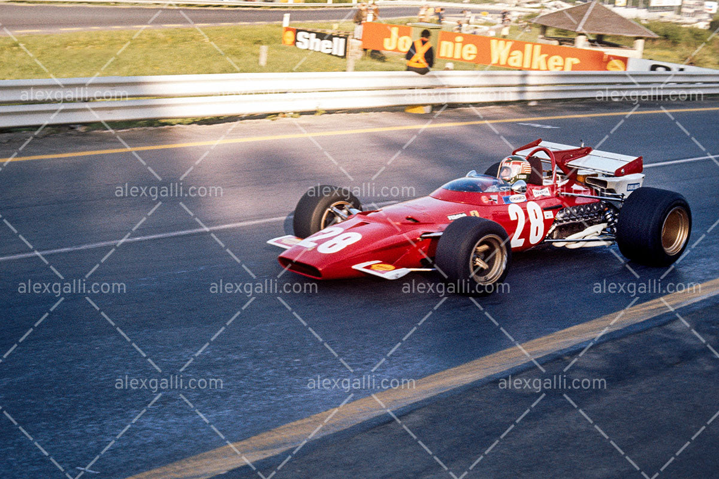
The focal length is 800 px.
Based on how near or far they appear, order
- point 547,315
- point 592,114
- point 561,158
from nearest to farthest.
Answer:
1. point 547,315
2. point 561,158
3. point 592,114

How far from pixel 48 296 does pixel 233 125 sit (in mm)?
7367

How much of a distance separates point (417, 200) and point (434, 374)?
2561mm

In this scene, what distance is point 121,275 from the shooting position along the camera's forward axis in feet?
21.8

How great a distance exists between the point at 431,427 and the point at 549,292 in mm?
2825

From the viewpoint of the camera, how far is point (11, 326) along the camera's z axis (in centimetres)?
548

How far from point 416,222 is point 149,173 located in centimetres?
458

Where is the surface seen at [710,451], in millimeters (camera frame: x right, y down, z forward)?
(1804, 1087, 4086)

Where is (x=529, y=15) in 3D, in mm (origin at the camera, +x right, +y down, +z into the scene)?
(7495, -9874, 35125)

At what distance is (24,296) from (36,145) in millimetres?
5465

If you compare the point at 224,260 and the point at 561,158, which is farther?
the point at 561,158

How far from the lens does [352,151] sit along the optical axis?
12.0 metres

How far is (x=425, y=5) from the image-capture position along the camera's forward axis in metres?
34.2

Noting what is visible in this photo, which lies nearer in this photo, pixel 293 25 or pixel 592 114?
pixel 592 114

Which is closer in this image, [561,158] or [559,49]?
[561,158]

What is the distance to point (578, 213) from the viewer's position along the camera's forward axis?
7848 millimetres

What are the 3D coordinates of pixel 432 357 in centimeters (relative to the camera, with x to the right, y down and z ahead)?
(48, 78, 529)

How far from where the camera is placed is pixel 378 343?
5480mm

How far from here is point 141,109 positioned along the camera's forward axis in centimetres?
1225

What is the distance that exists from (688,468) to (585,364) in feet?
4.23

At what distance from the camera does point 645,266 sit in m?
7.49

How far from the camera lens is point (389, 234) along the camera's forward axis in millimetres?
6578

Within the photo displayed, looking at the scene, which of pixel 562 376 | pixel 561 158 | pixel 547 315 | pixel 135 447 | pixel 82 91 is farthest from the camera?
pixel 82 91
